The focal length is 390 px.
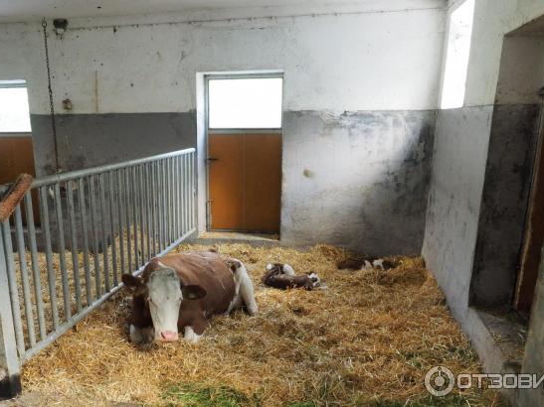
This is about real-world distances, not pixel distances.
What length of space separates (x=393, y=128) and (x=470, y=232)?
2017 mm

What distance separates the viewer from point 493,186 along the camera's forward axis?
2621mm

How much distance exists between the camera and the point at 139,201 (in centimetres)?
346

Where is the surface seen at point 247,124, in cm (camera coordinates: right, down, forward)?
(-33, -105, 517)

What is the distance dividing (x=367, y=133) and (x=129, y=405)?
3.69m

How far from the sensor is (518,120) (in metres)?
2.51

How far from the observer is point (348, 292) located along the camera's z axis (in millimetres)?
3843

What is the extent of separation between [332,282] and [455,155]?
174 cm

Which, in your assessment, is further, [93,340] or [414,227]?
[414,227]

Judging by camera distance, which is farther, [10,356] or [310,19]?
[310,19]

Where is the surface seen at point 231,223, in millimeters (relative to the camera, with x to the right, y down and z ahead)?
(-571, 286, 5461)

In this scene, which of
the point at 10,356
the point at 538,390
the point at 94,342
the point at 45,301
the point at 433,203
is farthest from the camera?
the point at 433,203

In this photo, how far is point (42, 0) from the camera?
14.0 ft

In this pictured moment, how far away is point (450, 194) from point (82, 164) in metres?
4.69

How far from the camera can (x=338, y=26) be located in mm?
4468

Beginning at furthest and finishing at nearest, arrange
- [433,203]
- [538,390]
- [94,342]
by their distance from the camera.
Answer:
[433,203] > [94,342] > [538,390]

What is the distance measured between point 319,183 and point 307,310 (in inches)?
74.5

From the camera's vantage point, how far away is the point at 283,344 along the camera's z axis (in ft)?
9.09

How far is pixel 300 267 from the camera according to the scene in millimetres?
4517

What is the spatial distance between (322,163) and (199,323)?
8.68 feet

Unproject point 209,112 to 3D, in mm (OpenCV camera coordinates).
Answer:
(-841, -1222, 5232)

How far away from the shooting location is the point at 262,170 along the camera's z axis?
17.2 feet

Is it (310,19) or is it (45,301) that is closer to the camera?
(45,301)
